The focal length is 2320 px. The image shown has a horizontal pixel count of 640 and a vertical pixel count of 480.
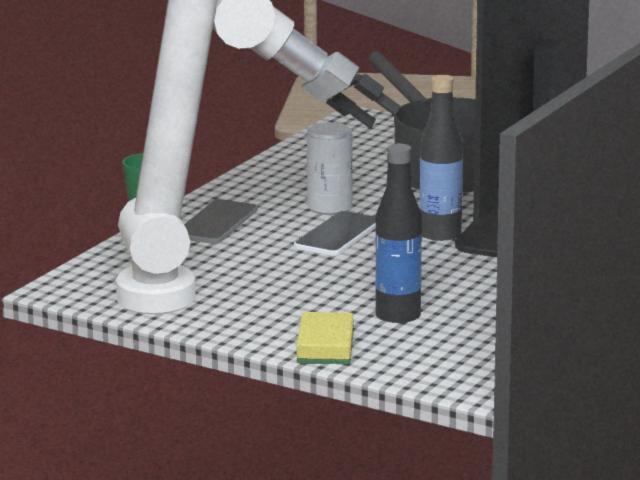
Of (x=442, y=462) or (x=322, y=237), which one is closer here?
(x=322, y=237)

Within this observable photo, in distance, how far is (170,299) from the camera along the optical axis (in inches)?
119.72

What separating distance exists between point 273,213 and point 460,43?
145.64 inches

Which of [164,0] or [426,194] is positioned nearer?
[426,194]

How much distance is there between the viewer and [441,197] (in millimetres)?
3256

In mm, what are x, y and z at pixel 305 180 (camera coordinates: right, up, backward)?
(-22, 90, -3511)

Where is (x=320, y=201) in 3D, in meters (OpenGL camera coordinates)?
(0.001, 0.056, -3.369)

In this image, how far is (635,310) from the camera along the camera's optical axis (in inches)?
119.70

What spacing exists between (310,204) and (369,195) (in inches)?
4.33

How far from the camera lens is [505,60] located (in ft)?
10.03

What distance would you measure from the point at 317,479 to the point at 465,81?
1.18 m

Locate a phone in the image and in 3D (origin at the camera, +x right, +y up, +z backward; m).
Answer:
(218, 220), at (-0.146, 0.028, -3.337)

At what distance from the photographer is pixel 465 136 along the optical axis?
342.3 cm

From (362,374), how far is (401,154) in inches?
11.37

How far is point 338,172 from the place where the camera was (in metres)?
3.35

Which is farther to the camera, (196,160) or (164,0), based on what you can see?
(164,0)

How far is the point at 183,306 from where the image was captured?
3058 mm

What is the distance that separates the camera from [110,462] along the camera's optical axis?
4515 mm
